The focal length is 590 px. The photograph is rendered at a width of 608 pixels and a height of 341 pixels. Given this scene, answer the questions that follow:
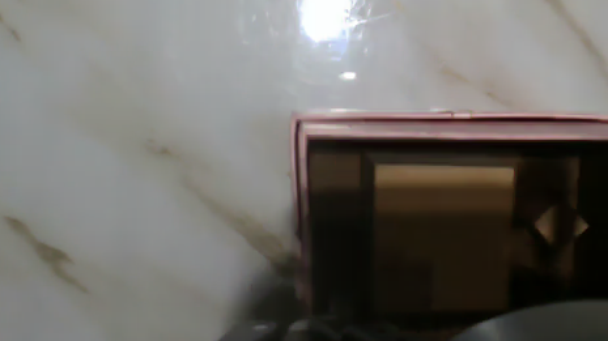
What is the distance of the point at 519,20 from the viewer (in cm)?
29.5

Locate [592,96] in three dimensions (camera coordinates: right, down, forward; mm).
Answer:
(150, -39, 298)

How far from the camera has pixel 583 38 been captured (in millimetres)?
295

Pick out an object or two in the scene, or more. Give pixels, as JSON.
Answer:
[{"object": "large block", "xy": [442, 230]}]

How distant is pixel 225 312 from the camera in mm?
319

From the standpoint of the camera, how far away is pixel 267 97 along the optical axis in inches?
11.97

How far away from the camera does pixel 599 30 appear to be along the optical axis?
294 mm

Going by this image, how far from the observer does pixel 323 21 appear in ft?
0.980

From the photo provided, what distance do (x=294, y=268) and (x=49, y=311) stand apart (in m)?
0.131

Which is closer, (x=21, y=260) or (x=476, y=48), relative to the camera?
(x=476, y=48)

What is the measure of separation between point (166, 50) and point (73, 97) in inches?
2.06

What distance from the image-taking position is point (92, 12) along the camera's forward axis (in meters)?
0.302

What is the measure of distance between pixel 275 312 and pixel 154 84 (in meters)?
0.134

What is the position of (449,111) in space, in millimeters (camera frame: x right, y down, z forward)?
(75, -30, 302)

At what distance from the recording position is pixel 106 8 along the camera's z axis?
0.989 feet

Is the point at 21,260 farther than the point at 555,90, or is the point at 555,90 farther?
the point at 21,260

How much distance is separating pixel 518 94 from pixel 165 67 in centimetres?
18.1
